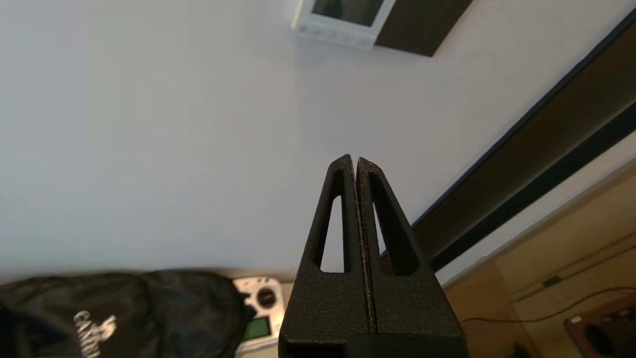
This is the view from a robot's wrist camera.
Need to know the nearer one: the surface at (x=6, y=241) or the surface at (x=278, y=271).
the surface at (x=6, y=241)
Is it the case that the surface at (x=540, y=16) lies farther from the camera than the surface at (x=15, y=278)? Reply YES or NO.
NO
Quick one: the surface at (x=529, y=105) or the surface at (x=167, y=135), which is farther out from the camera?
the surface at (x=529, y=105)
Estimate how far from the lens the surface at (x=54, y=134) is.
40.3 centimetres
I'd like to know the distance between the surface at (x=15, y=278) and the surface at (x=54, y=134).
42.9 centimetres
